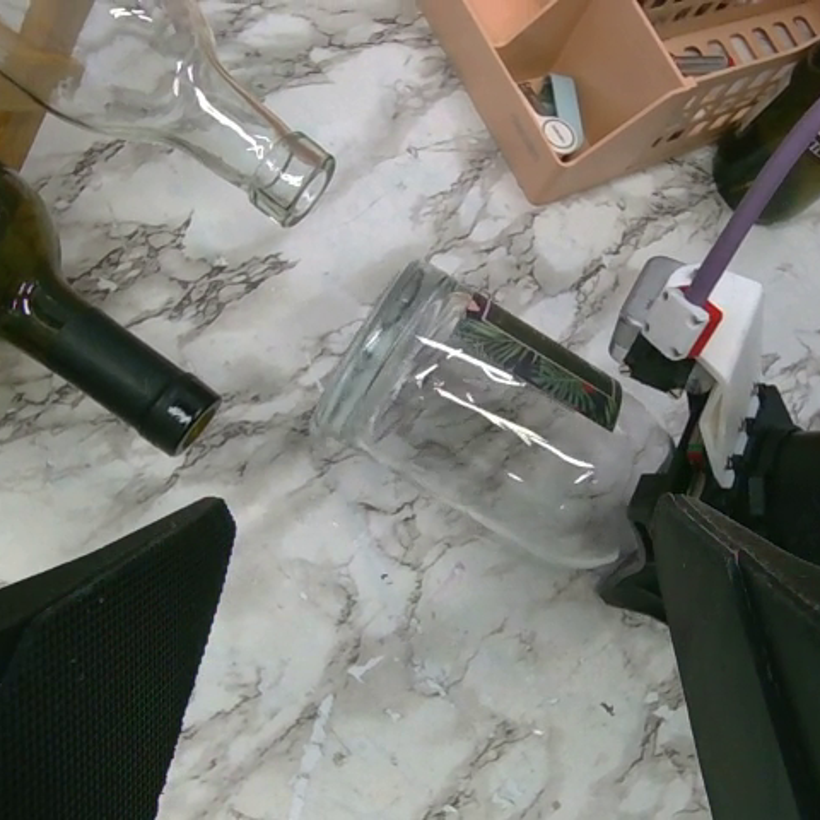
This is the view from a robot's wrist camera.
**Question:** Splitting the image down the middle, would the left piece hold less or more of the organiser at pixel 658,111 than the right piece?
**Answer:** less

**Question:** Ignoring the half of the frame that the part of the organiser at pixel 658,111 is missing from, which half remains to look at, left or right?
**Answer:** right

